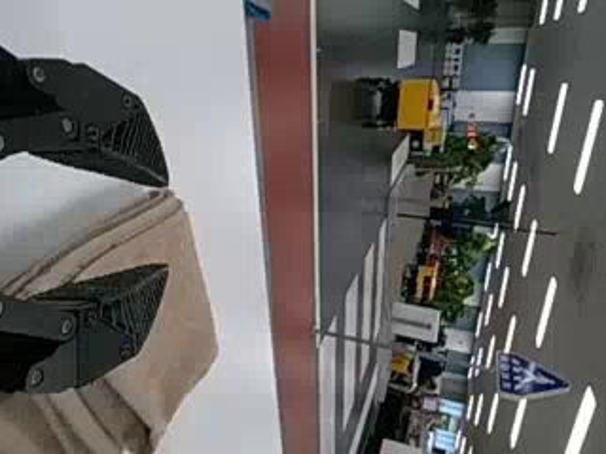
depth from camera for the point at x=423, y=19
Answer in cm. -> 844.5cm
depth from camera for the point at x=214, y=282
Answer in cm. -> 50.8cm
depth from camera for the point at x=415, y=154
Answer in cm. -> 890.7cm
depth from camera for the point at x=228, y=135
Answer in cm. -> 49.4cm
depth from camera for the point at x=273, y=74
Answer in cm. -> 240.7cm
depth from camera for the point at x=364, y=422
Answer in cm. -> 734.7cm
